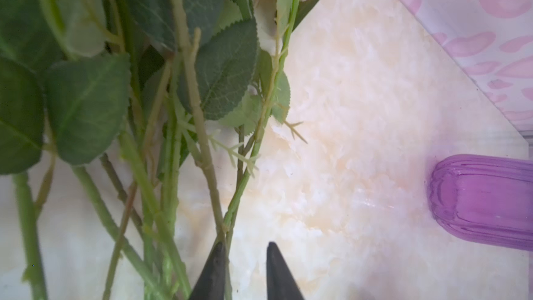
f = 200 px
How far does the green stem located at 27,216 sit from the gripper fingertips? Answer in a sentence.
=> The gap is 9.3 centimeters.
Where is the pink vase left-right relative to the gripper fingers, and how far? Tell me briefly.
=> Probably 28.2 centimeters right.
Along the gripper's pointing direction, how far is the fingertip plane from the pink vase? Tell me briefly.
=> About 11.9 centimeters.
